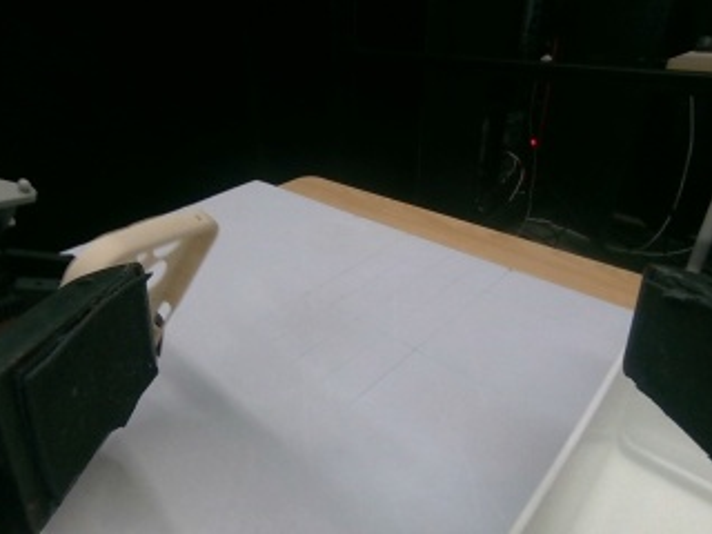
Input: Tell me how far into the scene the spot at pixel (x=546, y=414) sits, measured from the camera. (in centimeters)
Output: Around 30.7 centimeters.
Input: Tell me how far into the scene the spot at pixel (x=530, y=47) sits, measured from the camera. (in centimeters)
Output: Around 187.7 centimeters.
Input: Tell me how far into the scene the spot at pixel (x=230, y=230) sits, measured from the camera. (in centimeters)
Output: Around 55.7 centimeters.
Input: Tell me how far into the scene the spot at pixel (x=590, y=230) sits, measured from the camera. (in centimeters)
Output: Around 181.8 centimeters.
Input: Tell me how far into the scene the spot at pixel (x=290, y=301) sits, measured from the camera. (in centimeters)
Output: Around 42.7 centimeters.
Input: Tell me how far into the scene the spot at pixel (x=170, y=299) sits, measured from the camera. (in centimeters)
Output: Around 24.3 centimeters.
